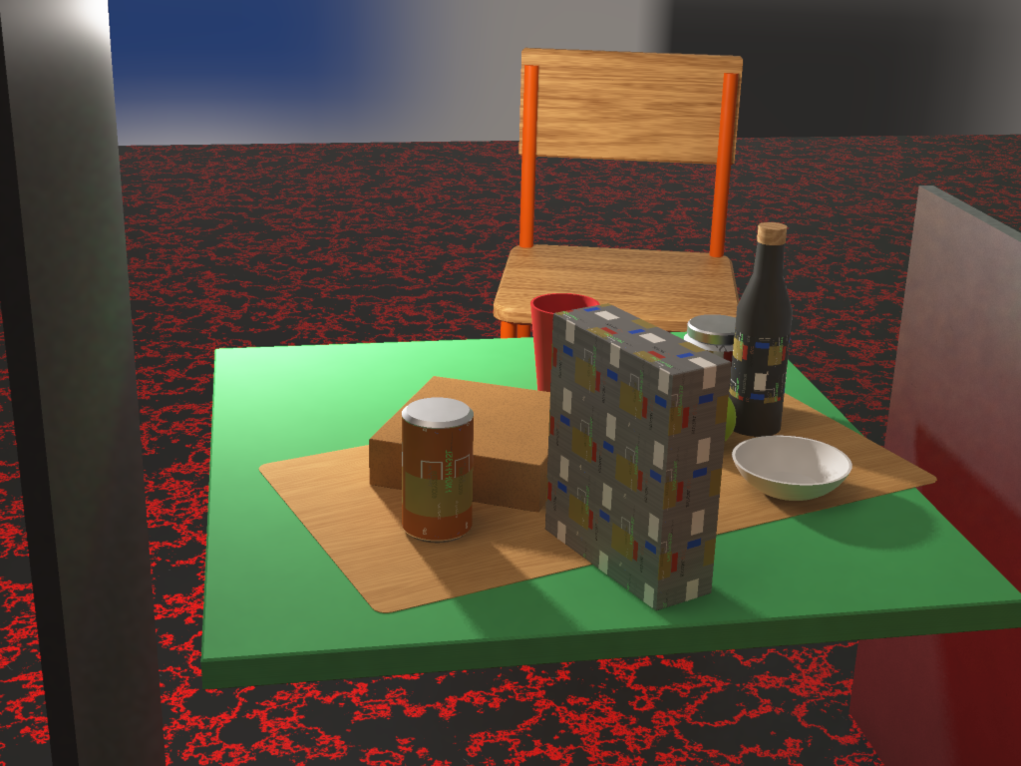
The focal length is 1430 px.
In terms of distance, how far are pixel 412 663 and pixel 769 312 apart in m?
0.586

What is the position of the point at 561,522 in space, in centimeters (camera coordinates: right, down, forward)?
(4.8, 12.9, 132.5)

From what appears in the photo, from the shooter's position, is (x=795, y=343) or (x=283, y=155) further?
(x=283, y=155)

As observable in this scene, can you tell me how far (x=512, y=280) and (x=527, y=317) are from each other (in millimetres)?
171

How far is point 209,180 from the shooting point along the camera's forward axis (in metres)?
5.212

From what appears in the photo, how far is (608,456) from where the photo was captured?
4.065 feet

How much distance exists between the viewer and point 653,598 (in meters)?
1.219

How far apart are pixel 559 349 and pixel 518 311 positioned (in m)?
1.232

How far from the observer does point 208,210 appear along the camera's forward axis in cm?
481.3

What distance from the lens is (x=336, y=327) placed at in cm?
375.8

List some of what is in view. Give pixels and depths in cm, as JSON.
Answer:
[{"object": "can", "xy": [437, 469], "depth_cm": 129.2}, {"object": "bottle", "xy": [762, 339], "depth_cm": 153.0}]

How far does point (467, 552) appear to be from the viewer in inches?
51.56

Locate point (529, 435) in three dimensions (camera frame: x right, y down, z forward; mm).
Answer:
(20, 53, 1434)

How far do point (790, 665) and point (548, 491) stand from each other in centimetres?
111.3

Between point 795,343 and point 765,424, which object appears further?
point 795,343

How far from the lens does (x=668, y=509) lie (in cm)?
118.7

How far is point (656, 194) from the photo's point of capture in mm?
5171

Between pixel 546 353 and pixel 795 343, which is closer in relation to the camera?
pixel 546 353
